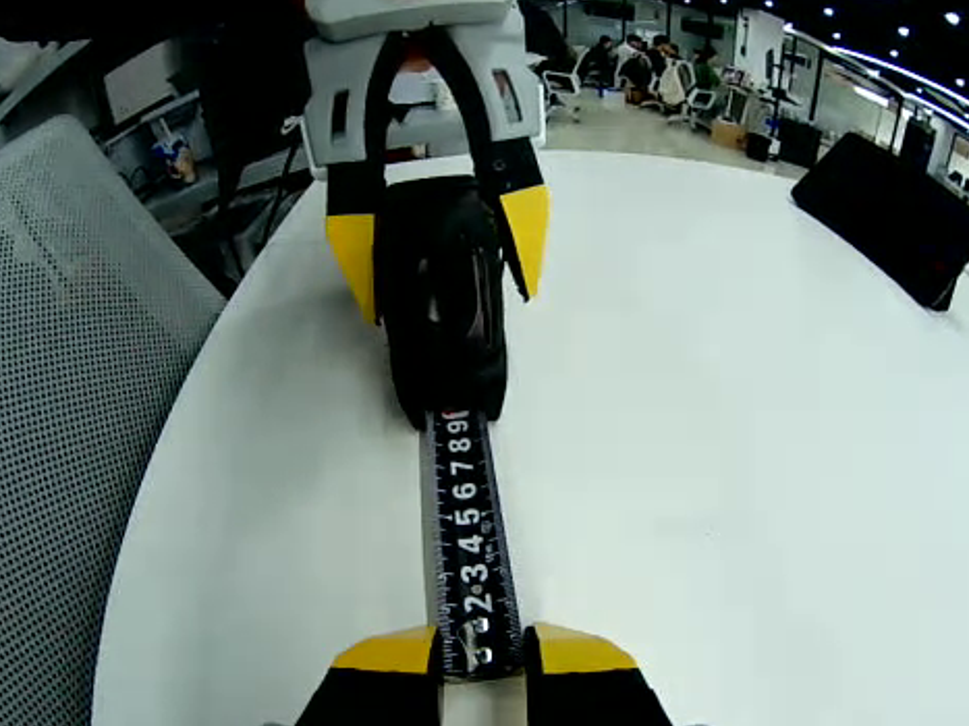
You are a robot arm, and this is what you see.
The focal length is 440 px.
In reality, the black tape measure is 2.2 cm wide.
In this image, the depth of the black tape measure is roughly 12.8 cm.
